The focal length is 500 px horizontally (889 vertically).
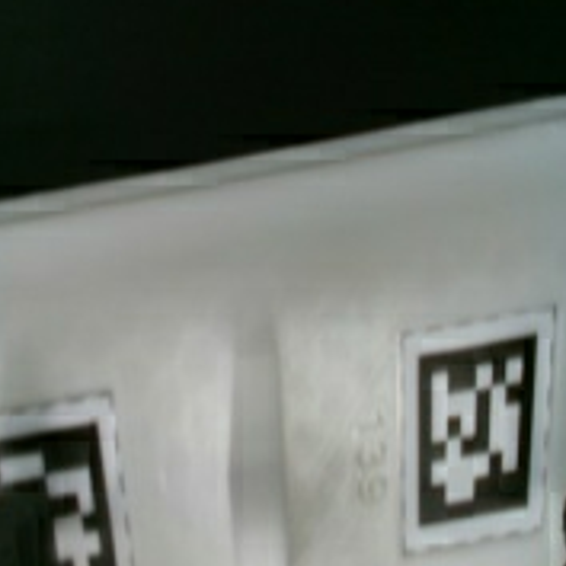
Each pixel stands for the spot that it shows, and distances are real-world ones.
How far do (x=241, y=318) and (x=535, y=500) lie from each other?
0.056 metres

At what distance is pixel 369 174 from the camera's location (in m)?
0.079

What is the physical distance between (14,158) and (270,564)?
0.190ft

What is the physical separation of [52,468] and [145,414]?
1.7 cm

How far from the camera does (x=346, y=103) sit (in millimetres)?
87

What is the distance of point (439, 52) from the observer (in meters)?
0.086

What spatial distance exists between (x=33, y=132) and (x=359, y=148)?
0.055 metres

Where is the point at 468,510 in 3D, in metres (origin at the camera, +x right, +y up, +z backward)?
(0.033, -0.023, -0.092)

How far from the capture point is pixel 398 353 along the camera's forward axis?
0.278 feet

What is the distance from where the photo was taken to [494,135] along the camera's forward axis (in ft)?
0.265

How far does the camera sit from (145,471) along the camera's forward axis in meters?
0.087

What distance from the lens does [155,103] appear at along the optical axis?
85 millimetres

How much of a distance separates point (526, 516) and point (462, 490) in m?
0.013

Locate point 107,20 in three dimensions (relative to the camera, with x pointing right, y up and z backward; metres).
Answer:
(-0.029, 0.024, -0.082)

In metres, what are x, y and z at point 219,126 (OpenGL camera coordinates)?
(-0.011, 0.015, -0.087)

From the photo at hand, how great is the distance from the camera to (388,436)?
88 millimetres

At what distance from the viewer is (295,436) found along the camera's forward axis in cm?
8.7
